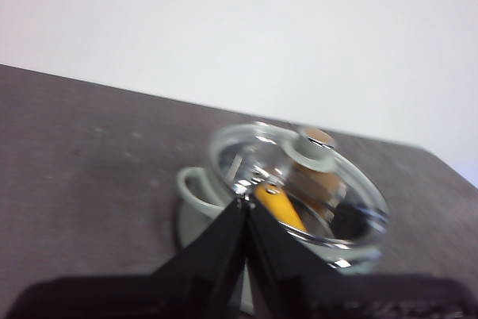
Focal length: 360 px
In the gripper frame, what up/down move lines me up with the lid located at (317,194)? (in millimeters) down 166
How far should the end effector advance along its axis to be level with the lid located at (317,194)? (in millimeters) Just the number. 296
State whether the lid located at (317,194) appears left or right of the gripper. right
